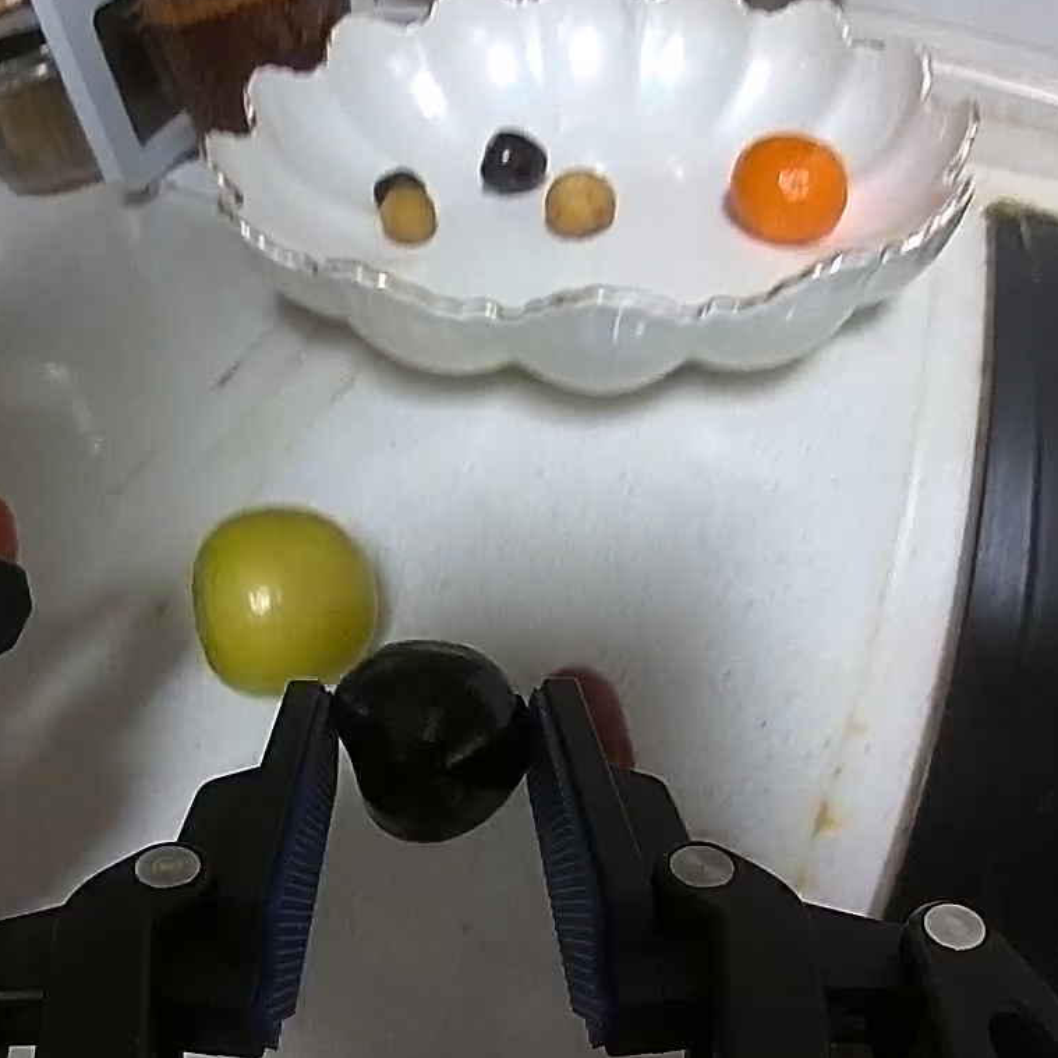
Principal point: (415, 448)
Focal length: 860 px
> where is the dark round plum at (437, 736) relative to the camera? answer as x, y, z in m, using x right, y down, z forward.
0.001, 0.035, 0.110
